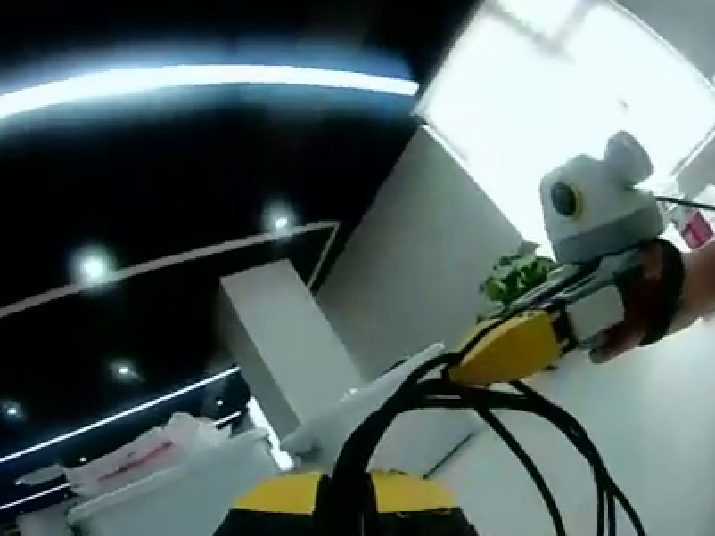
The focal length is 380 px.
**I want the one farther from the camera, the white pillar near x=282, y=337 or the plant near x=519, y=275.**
The white pillar.

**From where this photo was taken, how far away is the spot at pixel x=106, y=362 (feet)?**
11.3 ft.

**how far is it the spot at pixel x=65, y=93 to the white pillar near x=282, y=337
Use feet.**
8.1 ft.

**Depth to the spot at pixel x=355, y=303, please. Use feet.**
14.3 ft.

